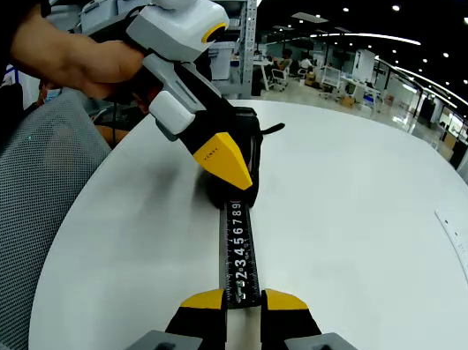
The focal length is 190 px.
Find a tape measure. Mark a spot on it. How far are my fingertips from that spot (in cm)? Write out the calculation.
Where the fingertips would meet: pixel (251, 284), depth ~ 12.5 cm
Tape measure: pixel (241, 278), depth ~ 11.8 cm
Ahead = object depth - fingertip depth = 11.8 - 12.5 = -0.7 cm
Right of the fingertips ~ -0.7 cm
Down from the fingertips ~ -0.8 cm
Total distance = sqrt(ahead**2 + right**2 + down**2) = sqrt((-0.7)**2 + (-0.7)**2 + (-0.8)**2) = 1.3 cm
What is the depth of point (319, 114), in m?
0.457
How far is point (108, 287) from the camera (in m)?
0.115
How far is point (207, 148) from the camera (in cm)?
13.4
